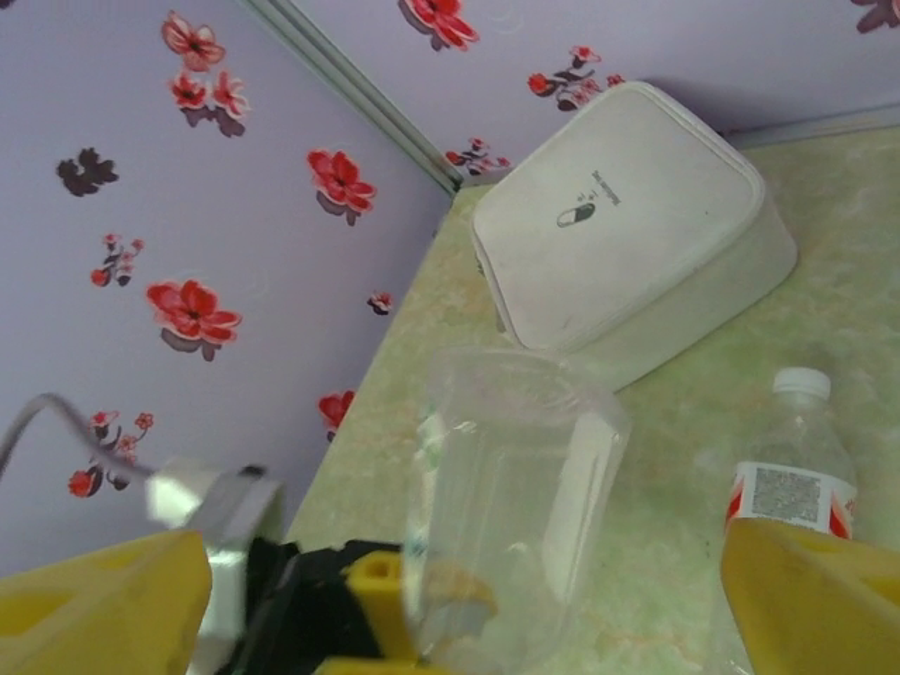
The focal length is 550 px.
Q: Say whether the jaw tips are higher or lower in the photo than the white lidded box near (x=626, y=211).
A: lower
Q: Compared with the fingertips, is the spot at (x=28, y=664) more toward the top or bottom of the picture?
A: bottom
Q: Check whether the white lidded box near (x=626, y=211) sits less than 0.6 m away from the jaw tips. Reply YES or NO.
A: YES
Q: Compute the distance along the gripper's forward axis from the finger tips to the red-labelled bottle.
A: ~0.178 m
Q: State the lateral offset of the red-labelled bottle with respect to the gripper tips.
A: 0.192 m right
